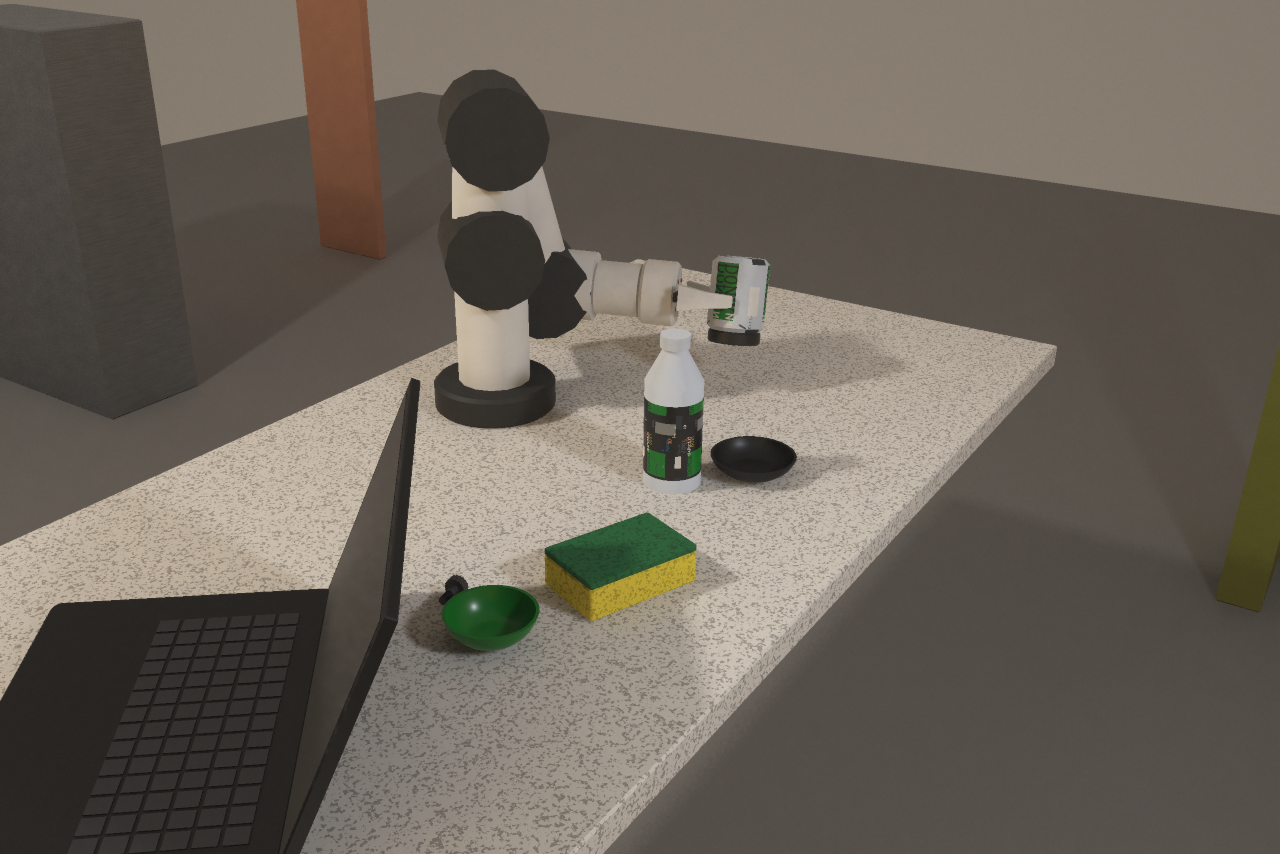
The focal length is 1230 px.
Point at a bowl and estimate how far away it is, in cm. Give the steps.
Pixel: (753, 458)
Edge pixels: (712, 459), (795, 459)
Size in pixels = 795 - 712 = 83 px
Real size: about 8.7 cm
Distance from the camera = focal length * real size / size in pixels = 1230 * 8.7 / 83 = 128.9 cm
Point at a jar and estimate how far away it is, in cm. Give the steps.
Pixel: (745, 302)
Edge pixels: (733, 344), (742, 257)
Size in pixels = sqrt((742 - 733)^2 + (344 - 257)^2) = 87 px
Real size: about 10.0 cm
Distance from the camera = focal length * real size / size in pixels = 1230 * 10.0 / 87 = 141.4 cm
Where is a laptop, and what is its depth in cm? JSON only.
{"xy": [203, 701], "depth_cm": 91.1}
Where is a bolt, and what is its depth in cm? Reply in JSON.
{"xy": [453, 588], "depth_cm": 105.3}
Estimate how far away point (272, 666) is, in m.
0.950
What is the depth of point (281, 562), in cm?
111.2
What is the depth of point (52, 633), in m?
0.987
